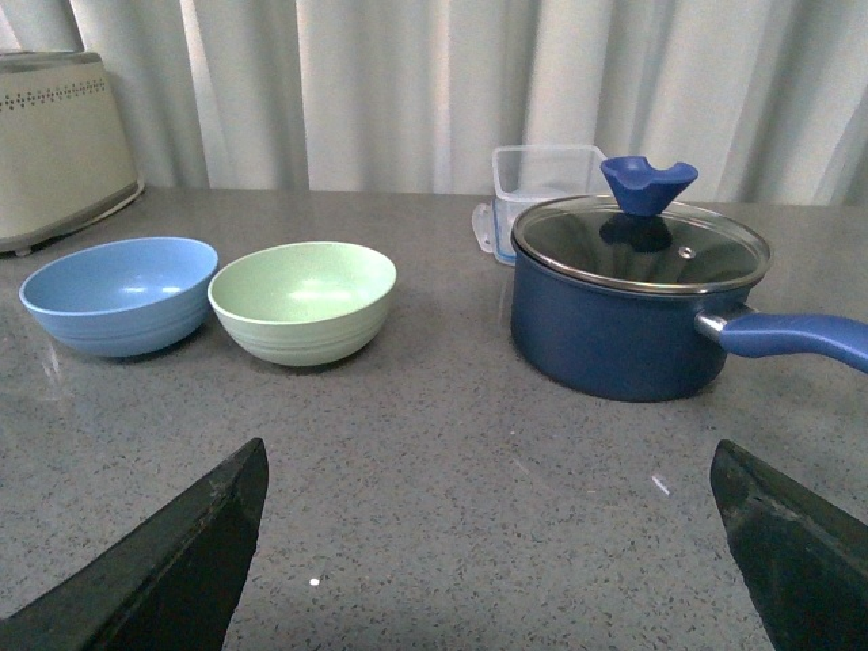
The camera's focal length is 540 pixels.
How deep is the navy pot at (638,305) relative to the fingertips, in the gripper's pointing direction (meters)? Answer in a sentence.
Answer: The fingertips would come level with the navy pot at (638,305) after a forward move of 0.206 m.
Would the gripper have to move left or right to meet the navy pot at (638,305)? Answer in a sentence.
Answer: To reach the navy pot at (638,305), the hand has to go right.
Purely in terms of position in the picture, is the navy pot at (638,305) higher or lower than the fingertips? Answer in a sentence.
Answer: The navy pot at (638,305) is higher in the picture.
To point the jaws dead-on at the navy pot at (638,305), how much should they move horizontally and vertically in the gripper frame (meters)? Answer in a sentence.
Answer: Aligning the claw with the navy pot at (638,305) in the gripper's frame takes 0.110 m to the right and 0.075 m down.
